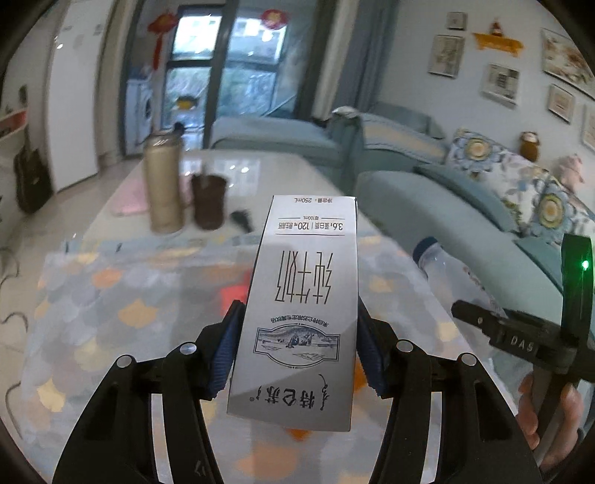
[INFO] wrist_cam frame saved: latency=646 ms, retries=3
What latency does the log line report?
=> 646 ms
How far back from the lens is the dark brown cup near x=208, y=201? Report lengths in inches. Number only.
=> 15.0
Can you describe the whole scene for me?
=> A black two-jawed gripper is holding an upside-down white carton over a table covered with a patterned cloth. Behind it is a living room with a pale blue-green sofa, cushions and framed pictures on the wall. At the right, a hand holds a black device with a green light.
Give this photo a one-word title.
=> Grasp
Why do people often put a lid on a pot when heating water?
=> A lid traps heat and steam, so the water boils sooner.
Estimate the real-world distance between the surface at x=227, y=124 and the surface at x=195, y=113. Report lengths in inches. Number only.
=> 77.9
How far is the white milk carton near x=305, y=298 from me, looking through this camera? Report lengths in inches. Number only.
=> 4.2
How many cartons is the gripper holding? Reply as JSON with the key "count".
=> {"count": 1}
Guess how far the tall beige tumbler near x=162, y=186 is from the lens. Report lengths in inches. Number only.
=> 12.6
